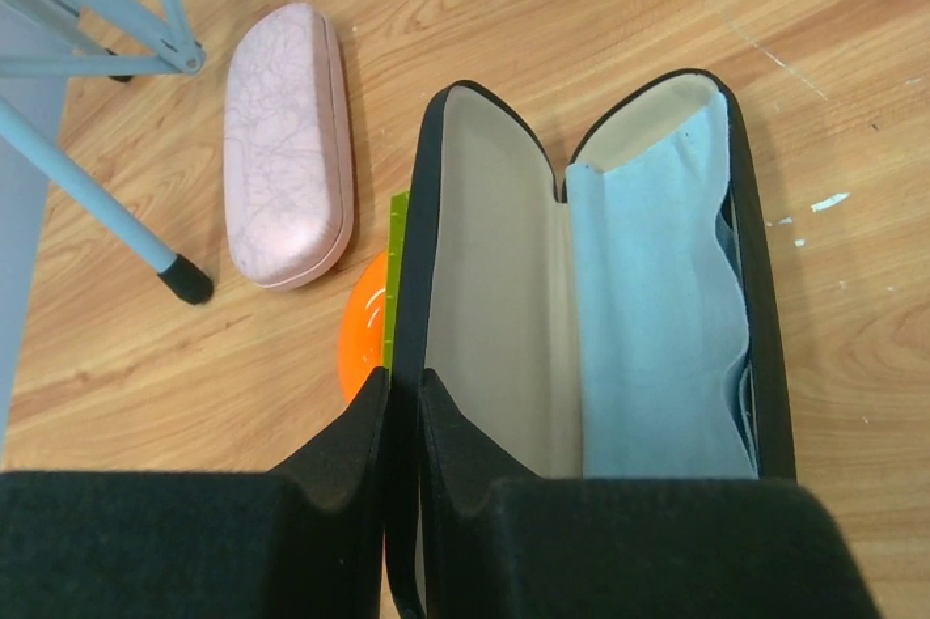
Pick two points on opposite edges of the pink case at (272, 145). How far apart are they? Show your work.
Real size ≈ 6.2 cm
Edge pixels: (224, 145), (350, 145)
Apparent size = 350 - 224 = 126 px
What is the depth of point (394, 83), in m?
0.276
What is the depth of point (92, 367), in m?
0.376
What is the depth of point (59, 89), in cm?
58.5
